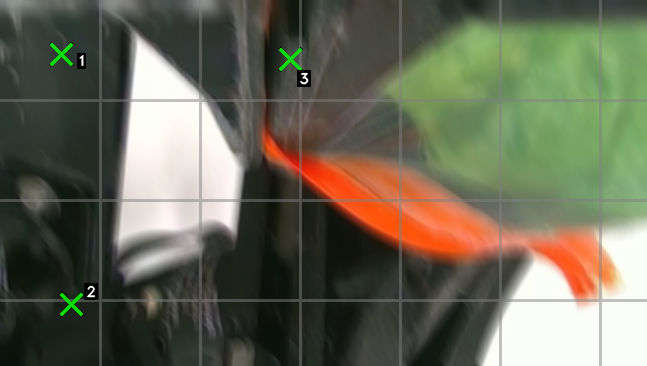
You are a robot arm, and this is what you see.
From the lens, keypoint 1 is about 412 millimetres away.
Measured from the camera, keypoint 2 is 254 millimetres away.
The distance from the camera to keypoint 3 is 99 millimetres.
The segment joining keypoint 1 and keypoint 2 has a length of 207 millimetres.
